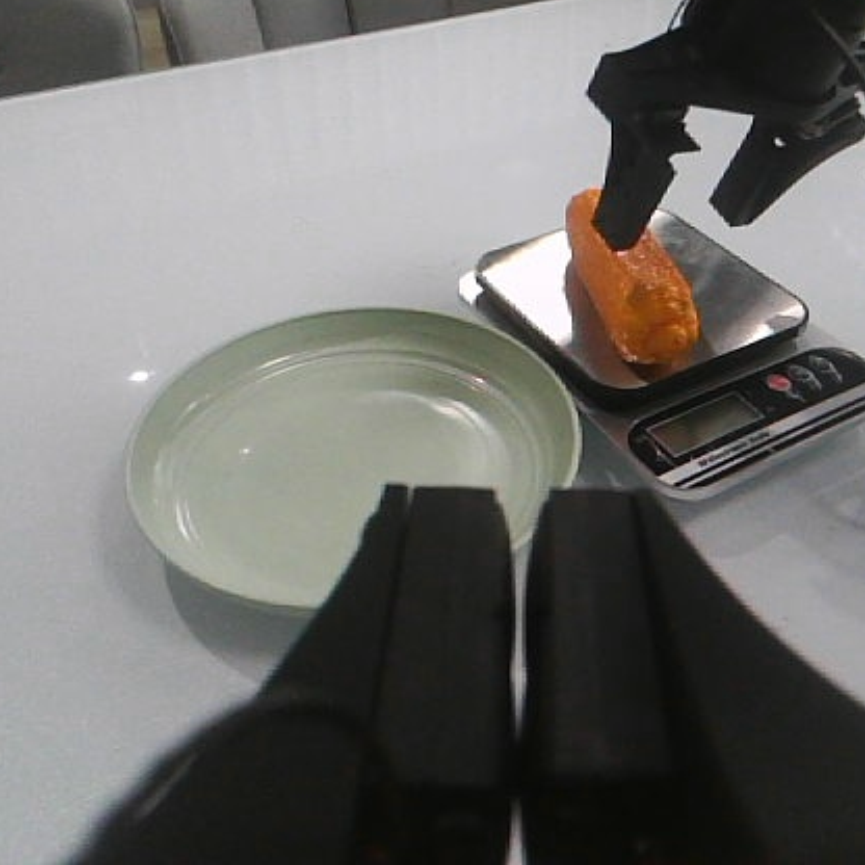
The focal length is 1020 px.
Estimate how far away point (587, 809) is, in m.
0.075
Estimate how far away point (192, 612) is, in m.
0.405
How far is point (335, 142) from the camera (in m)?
0.768
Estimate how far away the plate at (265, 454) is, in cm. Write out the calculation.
True size ≈ 19.4 cm
Edges: (135, 514), (561, 384)
Apparent size = √((561 − 135)² + (514 − 384)²) = 445 px
Depth = focal length × true size / apparent size = 1020 × 19.4 / 445 = 44.5 cm
